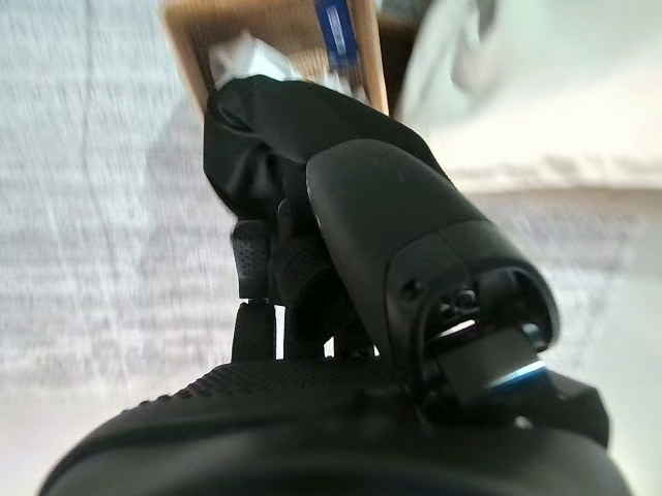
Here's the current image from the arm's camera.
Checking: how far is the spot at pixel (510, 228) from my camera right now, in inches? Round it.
45 in

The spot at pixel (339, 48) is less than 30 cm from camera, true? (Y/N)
N

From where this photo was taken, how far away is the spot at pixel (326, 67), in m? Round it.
0.62 m

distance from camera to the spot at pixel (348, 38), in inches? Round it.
22 in

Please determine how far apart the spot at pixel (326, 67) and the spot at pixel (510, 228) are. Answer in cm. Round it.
88 cm

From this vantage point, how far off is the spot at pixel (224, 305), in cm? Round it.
120 cm

